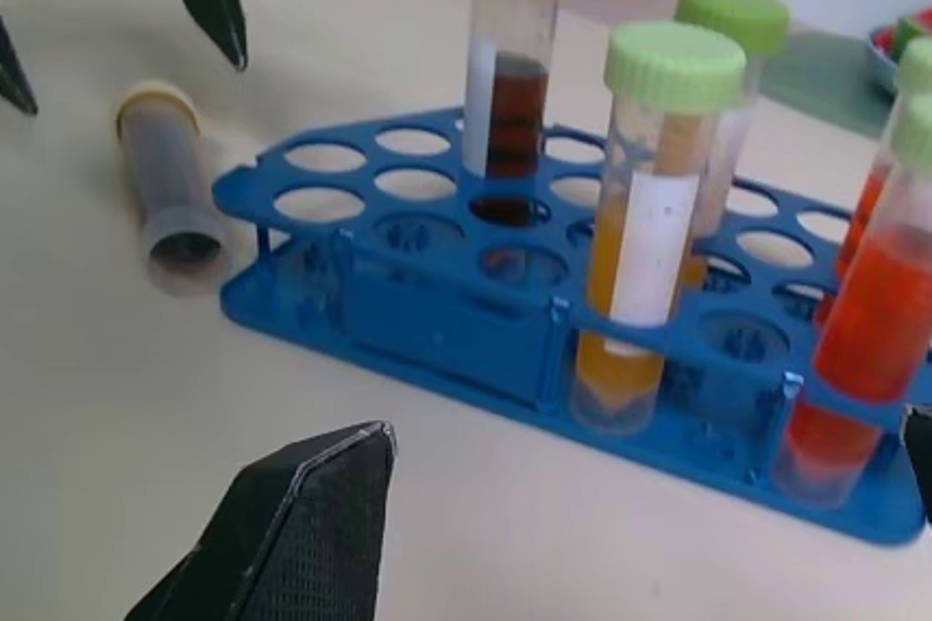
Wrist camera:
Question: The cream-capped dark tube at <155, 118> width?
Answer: 2.3 cm.

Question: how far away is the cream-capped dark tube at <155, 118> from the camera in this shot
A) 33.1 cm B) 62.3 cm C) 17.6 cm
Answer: A)

